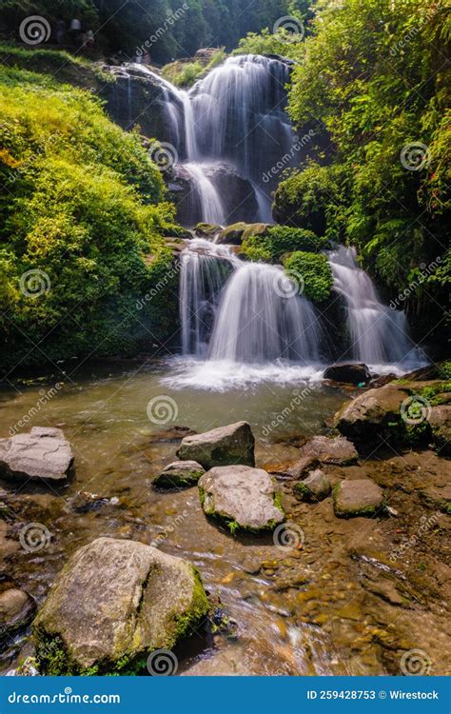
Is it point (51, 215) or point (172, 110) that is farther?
point (172, 110)

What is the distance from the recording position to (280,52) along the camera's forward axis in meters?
25.1

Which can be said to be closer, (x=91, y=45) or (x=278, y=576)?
(x=278, y=576)

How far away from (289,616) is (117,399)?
206 inches

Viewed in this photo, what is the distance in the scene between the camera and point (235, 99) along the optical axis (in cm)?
2078

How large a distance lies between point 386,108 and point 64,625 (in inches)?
403

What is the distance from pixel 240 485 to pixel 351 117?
404 inches

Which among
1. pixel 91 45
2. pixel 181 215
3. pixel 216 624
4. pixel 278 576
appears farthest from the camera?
pixel 91 45

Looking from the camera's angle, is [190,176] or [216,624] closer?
[216,624]

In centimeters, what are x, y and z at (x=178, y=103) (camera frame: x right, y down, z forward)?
(-248, -1337, 1942)

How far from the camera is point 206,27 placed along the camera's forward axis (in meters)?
33.1

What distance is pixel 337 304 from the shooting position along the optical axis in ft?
35.2

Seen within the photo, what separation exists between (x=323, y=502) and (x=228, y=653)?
2002 mm

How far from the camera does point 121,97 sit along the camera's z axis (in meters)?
17.3

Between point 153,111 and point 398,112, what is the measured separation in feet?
46.6

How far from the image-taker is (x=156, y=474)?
453 cm

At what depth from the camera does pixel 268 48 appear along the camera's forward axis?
2567 centimetres

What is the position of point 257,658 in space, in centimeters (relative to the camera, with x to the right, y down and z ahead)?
(20, 192, 235)

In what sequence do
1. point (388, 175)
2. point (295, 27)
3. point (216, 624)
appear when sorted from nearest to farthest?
point (216, 624) → point (388, 175) → point (295, 27)

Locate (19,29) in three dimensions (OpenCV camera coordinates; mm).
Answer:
(-9880, -15676, 17672)

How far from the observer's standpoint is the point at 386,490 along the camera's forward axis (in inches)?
168

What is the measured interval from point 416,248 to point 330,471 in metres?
5.71

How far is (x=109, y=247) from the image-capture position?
30.4ft
